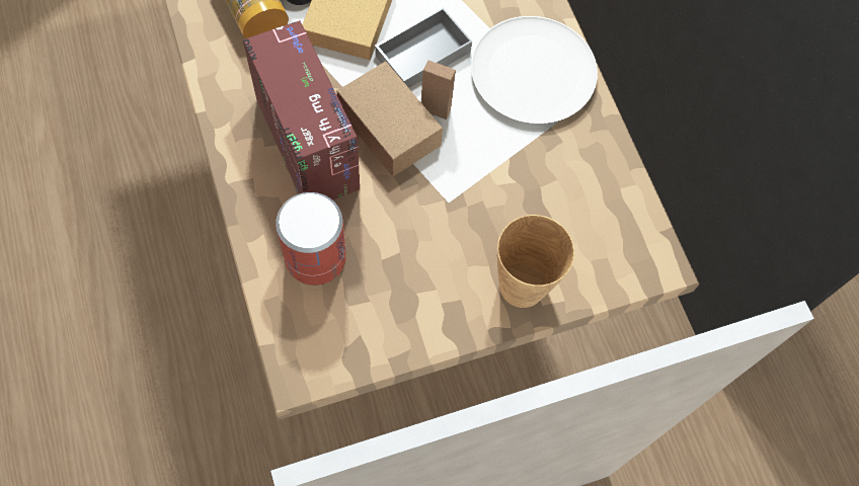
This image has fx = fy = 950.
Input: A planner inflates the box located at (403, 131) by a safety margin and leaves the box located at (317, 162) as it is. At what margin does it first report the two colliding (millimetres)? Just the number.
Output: 19
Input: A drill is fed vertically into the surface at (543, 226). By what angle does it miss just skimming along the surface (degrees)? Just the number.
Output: 6
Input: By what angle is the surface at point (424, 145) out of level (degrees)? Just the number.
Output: 89
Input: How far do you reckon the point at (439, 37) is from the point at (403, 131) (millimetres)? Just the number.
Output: 183
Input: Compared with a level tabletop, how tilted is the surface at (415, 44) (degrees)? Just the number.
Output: 0
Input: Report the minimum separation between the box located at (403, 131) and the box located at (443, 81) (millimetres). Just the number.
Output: 10
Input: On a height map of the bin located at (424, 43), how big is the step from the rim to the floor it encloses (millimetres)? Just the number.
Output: 22
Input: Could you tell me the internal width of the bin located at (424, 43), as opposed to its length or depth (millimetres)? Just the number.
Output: 61
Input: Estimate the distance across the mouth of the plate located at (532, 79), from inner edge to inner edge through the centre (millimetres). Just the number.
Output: 165
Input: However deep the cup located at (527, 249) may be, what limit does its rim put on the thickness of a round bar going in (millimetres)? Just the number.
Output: 83
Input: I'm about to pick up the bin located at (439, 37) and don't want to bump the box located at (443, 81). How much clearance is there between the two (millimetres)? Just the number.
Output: 27
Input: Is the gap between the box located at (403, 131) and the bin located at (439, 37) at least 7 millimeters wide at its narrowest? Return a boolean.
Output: True
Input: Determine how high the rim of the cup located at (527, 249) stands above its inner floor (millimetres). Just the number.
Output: 110
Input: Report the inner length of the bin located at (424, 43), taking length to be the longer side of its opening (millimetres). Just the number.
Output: 106
